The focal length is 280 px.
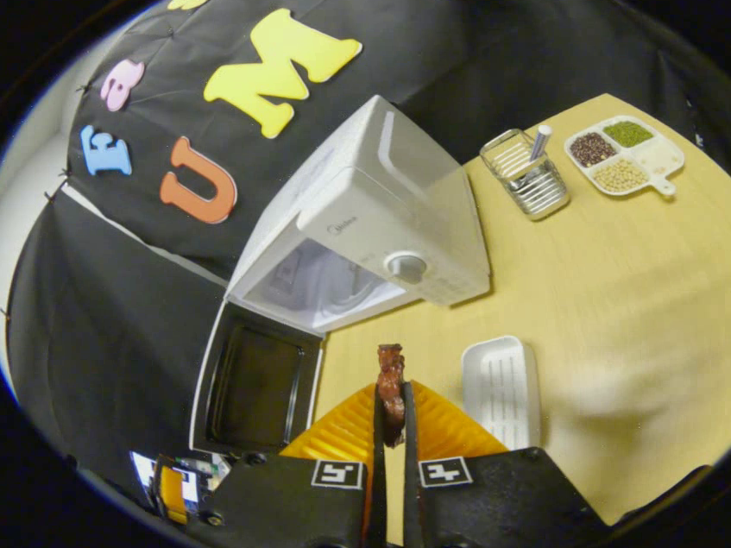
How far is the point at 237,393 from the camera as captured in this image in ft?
1.381

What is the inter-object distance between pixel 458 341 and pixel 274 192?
0.689m

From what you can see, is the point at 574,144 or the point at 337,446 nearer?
the point at 337,446

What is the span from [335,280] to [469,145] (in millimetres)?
474

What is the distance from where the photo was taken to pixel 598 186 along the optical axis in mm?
238

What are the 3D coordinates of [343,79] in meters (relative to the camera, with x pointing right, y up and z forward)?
(-0.058, 0.481, 0.460)

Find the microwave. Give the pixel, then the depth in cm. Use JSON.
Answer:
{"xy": [380, 227], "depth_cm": 23.8}

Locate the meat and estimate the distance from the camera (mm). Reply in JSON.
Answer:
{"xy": [390, 387], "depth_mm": 127}

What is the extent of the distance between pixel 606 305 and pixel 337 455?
0.939 feet

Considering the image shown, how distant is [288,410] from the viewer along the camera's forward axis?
1.533ft

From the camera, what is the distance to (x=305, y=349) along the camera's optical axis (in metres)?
0.537

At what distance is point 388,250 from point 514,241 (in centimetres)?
19.6

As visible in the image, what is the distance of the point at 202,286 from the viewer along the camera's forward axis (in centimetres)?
104.9

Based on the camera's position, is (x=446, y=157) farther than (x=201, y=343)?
No

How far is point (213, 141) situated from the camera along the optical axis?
61.1 cm

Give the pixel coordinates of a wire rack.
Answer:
(524, 173)

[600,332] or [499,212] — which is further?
[499,212]

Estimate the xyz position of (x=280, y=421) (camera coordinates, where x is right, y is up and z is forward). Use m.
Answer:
(-0.171, -0.322, 0.446)

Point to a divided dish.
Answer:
[625,154]

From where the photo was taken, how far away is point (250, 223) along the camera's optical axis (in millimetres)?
870

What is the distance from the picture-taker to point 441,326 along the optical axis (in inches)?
14.64
